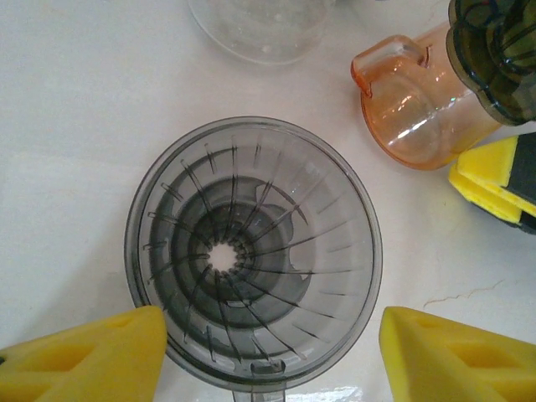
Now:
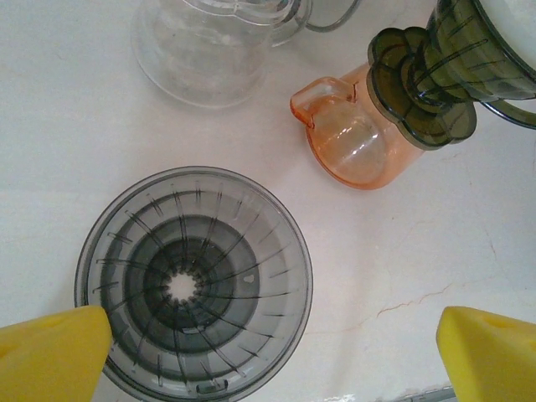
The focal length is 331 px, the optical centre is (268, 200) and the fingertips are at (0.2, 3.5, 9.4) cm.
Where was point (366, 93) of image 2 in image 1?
[444, 55]
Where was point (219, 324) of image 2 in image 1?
[266, 299]
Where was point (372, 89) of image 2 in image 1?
[453, 50]
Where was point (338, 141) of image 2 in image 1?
[393, 115]
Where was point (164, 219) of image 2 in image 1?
[217, 177]
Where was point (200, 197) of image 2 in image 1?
[259, 155]
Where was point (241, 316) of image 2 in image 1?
[292, 292]
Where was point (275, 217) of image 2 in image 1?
[341, 184]
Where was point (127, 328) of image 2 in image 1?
[175, 293]
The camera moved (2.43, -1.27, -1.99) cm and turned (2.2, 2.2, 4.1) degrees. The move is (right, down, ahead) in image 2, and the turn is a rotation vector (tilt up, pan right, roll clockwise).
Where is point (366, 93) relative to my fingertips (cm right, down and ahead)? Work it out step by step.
Match in image 1: (444, 55)
Lens distortion: small
Corrected for the turn = (444, 55) rotated by (-2.2, -2.2, -4.1) degrees = (415, 61)
Shift in x = 415 - 366 = 49 px
Pixels from centre = 415 - 268 = 147 px
Depth = (focal length * move right - pixels from centre * move ahead) / shift = (331 * 2.43 - 147 * (-1.99)) / 49 = (804.33 - (-292.53)) / 49 = 1096.86 / 49 = 22.4 cm
Right of the camera = (x - centre x) * depth / focal length = (366 - 268) * 22.4 / 331 = 6.6 cm
Down from the camera = (y - centre y) * depth / focal length = (93 - 200) * 22.4 / 331 = -7.2 cm
From the fingertips = (right, down, depth) - fingertips = (6.6, -7.2, 22.4) - (0.2, 3.5, 9.4) = (6.4, -10.7, 13.0) cm
Between the fingers? no
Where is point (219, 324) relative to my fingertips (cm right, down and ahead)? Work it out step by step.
Match in image 1: (266, 299)
Lens distortion: small
Corrected for the turn = (266, 299) rotated by (-2.2, -2.2, -4.1) degrees = (261, 313)
Shift in x = 261 - 219 = 42 px
Pixels from centre = 261 - 268 = -7 px
Depth = (focal length * move right - pixels from centre * move ahead) / shift = (331 * 2.43 - (-7) * (-1.99)) / 42 = (804.33 - 13.93) / 42 = 790.4 / 42 = 18.8 cm
Right of the camera = (x - centre x) * depth / focal length = (219 - 268) * 18.8 / 331 = -2.8 cm
Down from the camera = (y - centre y) * depth / focal length = (324 - 200) * 18.8 / 331 = 7.0 cm
From the fingertips = (right, down, depth) - fingertips = (-2.8, 7.0, 18.8) - (0.2, 3.5, 9.4) = (-3.0, 3.5, 9.4) cm
Between the fingers? no
